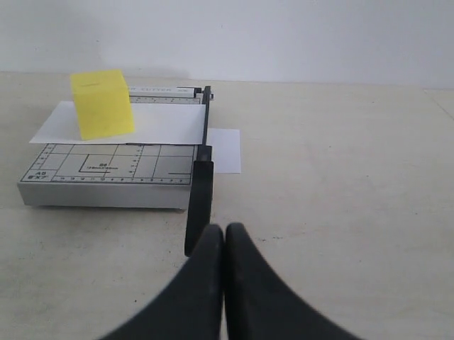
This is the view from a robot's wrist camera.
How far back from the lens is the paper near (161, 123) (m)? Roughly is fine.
0.46m
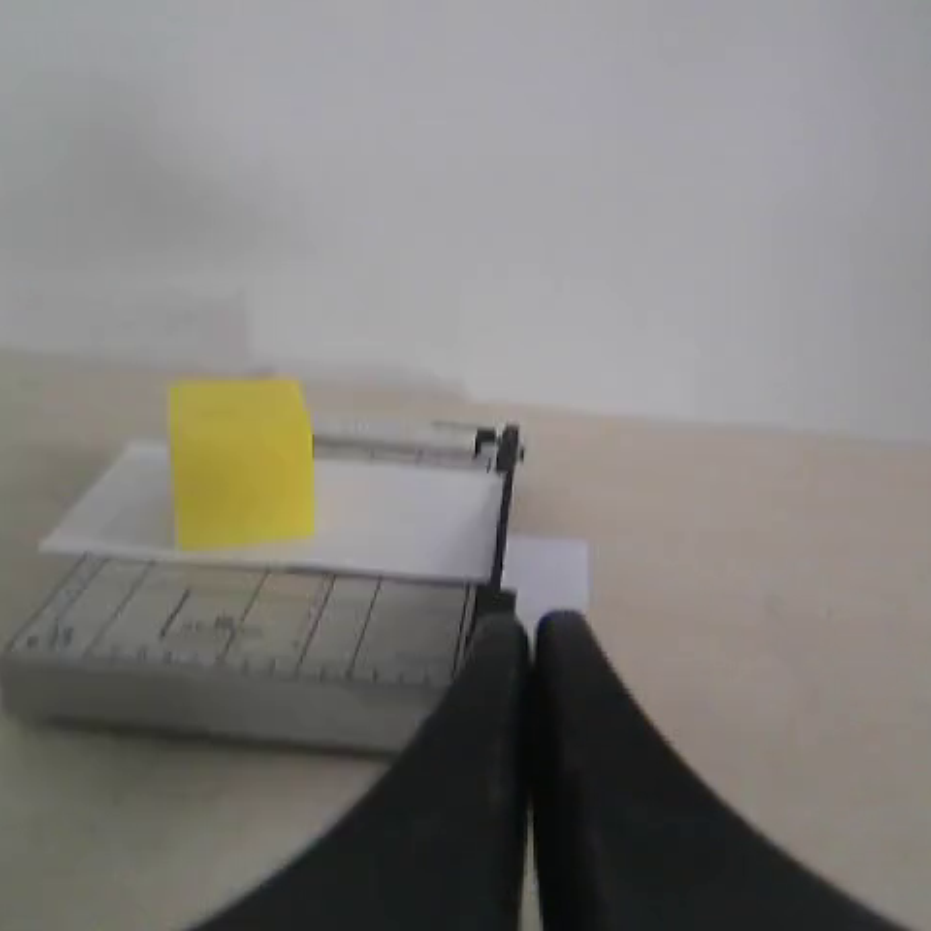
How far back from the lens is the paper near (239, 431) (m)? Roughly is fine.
0.43m
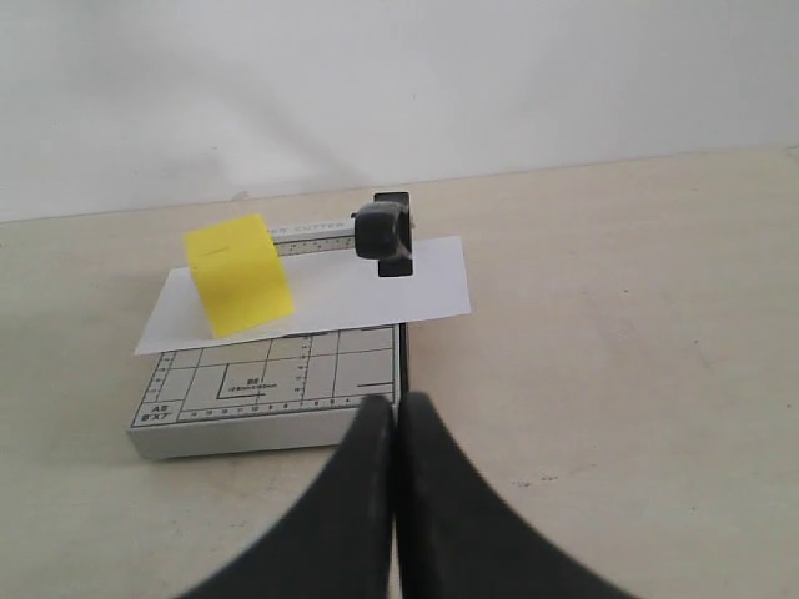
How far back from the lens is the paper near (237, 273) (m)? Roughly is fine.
0.44m
